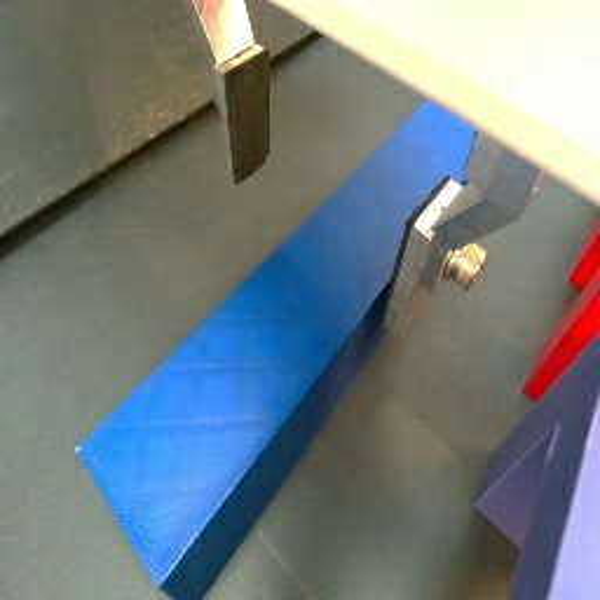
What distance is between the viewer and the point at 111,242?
7.29 inches

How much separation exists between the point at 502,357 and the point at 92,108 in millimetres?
224

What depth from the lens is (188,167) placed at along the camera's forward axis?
21.6cm

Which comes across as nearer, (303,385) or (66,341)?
(303,385)

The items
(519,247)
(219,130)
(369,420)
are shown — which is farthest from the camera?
(219,130)

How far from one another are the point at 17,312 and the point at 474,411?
0.198 metres

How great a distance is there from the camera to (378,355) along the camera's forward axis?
156mm

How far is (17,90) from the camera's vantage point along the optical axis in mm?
177

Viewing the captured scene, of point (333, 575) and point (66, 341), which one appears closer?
point (333, 575)

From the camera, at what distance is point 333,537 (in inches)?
4.79

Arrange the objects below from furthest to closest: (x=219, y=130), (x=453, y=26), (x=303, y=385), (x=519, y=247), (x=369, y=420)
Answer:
(x=219, y=130) > (x=519, y=247) > (x=369, y=420) > (x=303, y=385) > (x=453, y=26)

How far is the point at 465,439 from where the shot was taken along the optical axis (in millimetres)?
139

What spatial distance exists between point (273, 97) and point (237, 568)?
0.726 feet

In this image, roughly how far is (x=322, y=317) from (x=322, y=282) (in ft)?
0.037

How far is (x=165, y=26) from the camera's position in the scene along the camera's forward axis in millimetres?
220

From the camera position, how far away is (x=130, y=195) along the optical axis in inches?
7.99

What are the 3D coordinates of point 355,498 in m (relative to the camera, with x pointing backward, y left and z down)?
(-0.128, -0.022, 0.051)

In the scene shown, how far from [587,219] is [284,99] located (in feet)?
0.626

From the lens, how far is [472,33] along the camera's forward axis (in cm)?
6.1

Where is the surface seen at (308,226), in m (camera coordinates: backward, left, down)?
(-0.139, -0.006, -0.022)

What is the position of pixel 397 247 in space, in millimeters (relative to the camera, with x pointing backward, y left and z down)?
(-130, -37, -15)

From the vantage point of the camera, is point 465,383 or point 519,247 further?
point 519,247

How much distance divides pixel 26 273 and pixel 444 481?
0.643 feet
